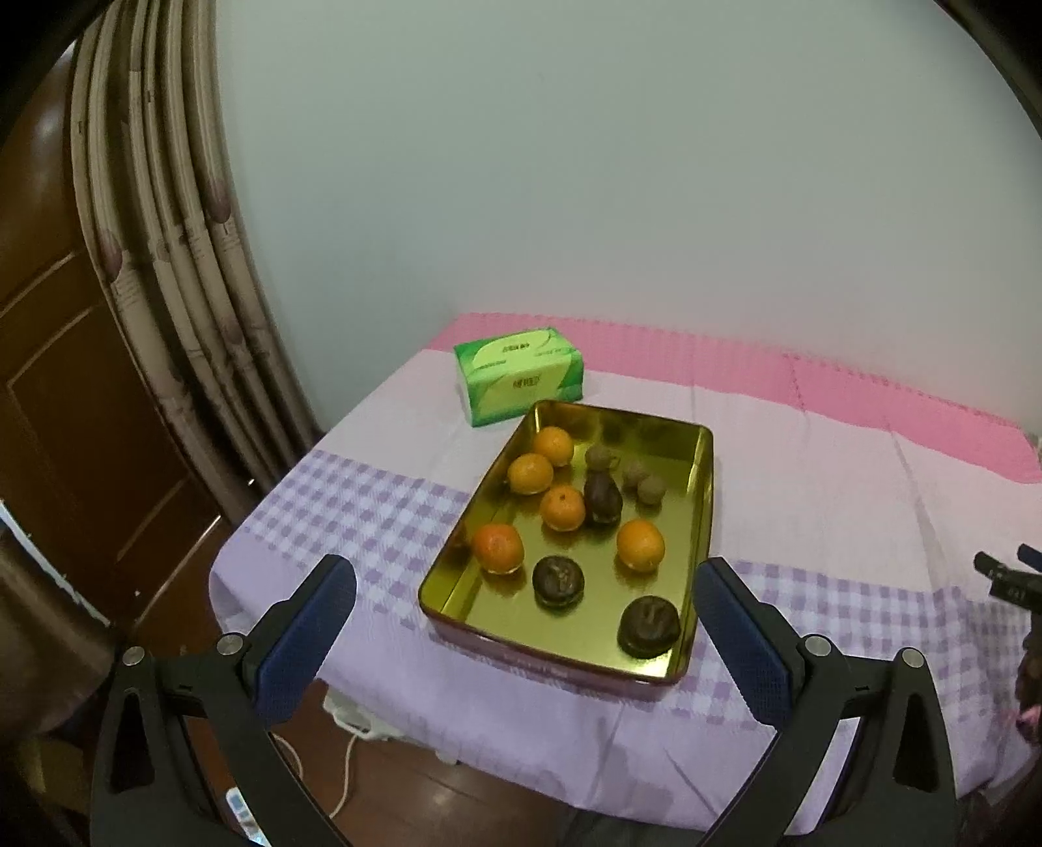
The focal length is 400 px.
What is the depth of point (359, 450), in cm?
43.6
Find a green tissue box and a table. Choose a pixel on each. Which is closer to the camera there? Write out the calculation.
Green tissue box: at (519, 373), depth ≈ 42.3 cm
Table: at (846, 469), depth ≈ 33.8 cm
Depths: 33.8 < 42.3
Answer: table
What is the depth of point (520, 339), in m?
0.46
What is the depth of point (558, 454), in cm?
37.1
